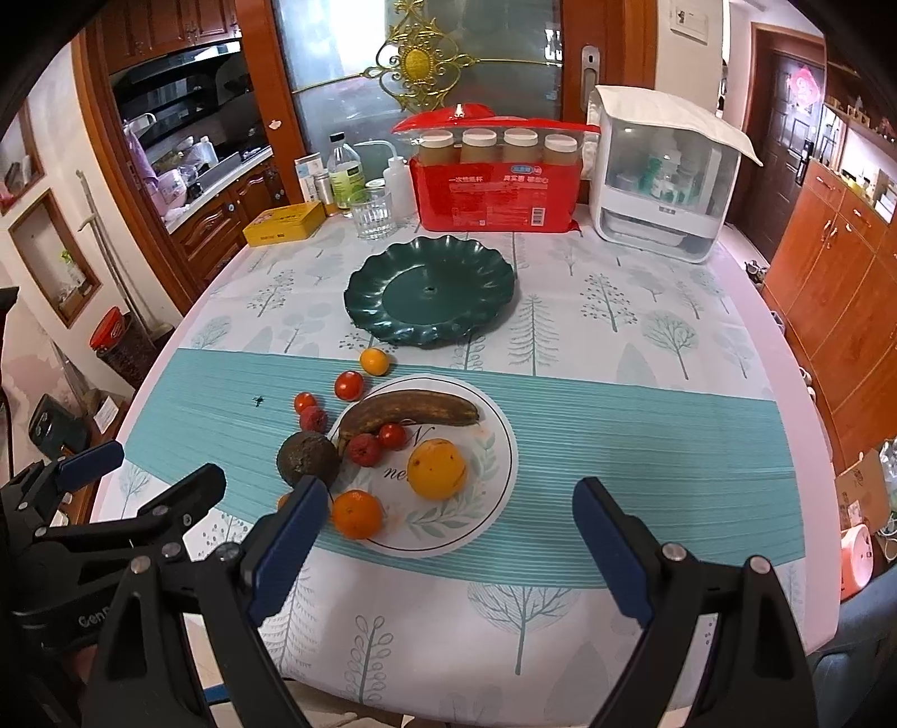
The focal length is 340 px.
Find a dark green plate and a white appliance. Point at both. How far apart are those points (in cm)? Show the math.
Dark green plate: at (425, 292), depth ≈ 48.0 cm
White appliance: at (665, 170), depth ≈ 40.7 cm
Gap in the image plane ≈ 45.8 cm
Depth gap = 48.0 - 40.7 = 7.3 cm
Straight-line distance = √(gap in the image plane² + depth gap²) = √(45.8² + 7.3²) = 46.4 cm
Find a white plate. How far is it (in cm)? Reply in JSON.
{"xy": [419, 529], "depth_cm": 29.7}
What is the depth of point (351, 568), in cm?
27.7
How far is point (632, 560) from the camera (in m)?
0.07
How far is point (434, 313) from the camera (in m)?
0.45
